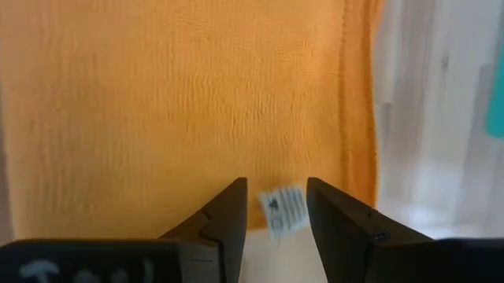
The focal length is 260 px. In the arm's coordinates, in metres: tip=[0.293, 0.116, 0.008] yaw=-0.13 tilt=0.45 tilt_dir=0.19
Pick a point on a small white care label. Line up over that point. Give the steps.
Small white care label: pixel (283, 211)
Where the gripper would land: (257, 172)
Gap right in the image ≈ 0.005 m
Gap up in the image ≈ -0.013 m
Image right, in the arm's axes = (cos(yaw), sin(yaw)) = (cos(-0.13), sin(-0.13)) = (0.992, -0.130)
Image up, in the arm's axes = (-sin(yaw), cos(yaw)) = (0.130, 0.992)
Move = gap right * image right + gap up * image up = 0.005 * (0.992, -0.130) + (-0.013) * (0.130, 0.992) = (0.003, -0.014) m
Goal = tip + move = (0.293, 0.116) + (0.003, -0.014) = (0.296, 0.102) m
Length of the move = sqrt(0.003^2 + (-0.014)^2) = 0.014 m
Lined up already (within 0.02 m)? 0.014 < 0.02, so yes
